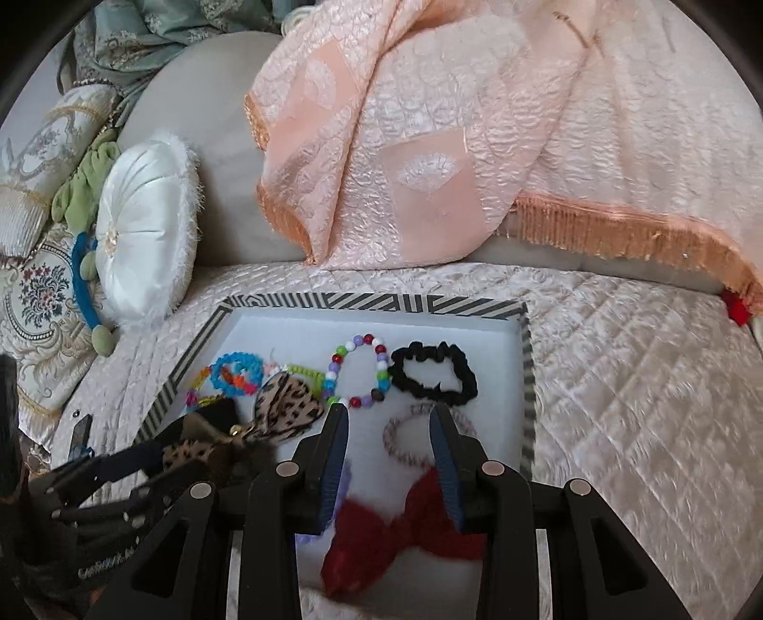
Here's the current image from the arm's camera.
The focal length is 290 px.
### How wide is the black scrunchie @ column 417, row 352, so I know how far to open the claw? Tell me briefly.
I'd put it at 7.0 centimeters.

### What distance is the black scrunchie @ column 417, row 352 from the camera at? Tell me briefly.
The depth is 23.8 centimeters.

### From the camera's point of view, which is nearer: the red bow @ column 364, row 545 or the peach fringed throw @ column 406, row 126? Tell me briefly.
Should be the red bow.

